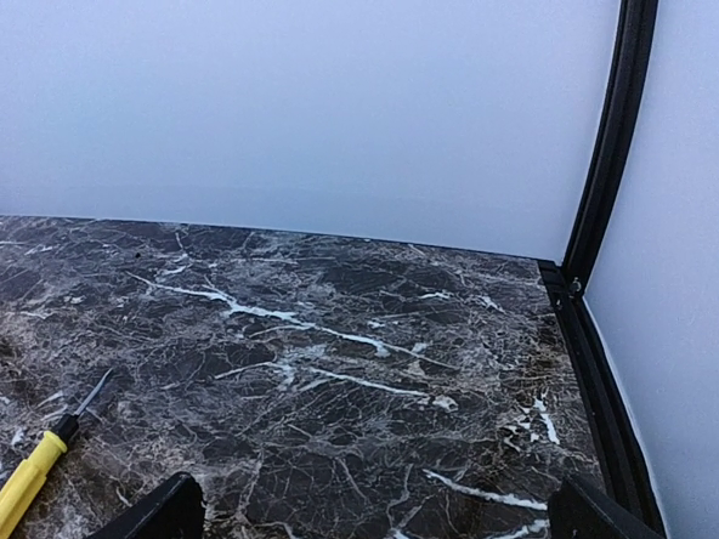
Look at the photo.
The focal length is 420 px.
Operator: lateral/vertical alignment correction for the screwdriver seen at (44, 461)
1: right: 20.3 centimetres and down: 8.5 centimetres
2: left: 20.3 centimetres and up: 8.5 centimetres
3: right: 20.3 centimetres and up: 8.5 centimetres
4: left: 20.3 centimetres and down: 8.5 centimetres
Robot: 4
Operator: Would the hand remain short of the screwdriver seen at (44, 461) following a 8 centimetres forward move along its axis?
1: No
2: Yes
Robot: 1
